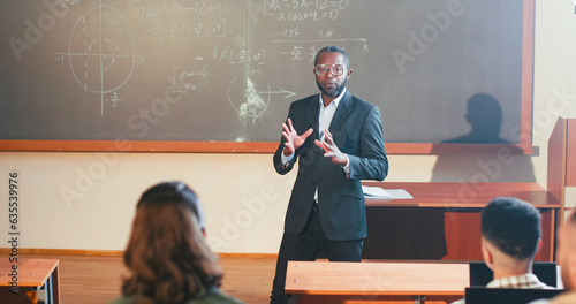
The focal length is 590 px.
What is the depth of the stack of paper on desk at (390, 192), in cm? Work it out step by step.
Opposite edges: (362, 192), (412, 196)
Real span ~ 29.3 cm
Apparent span = sqrt((412 - 362)**2 + (196 - 192)**2) = 50 px
Depth = focal length * real span / apparent span = 590 * 29.3 / 50 = 345.7 cm
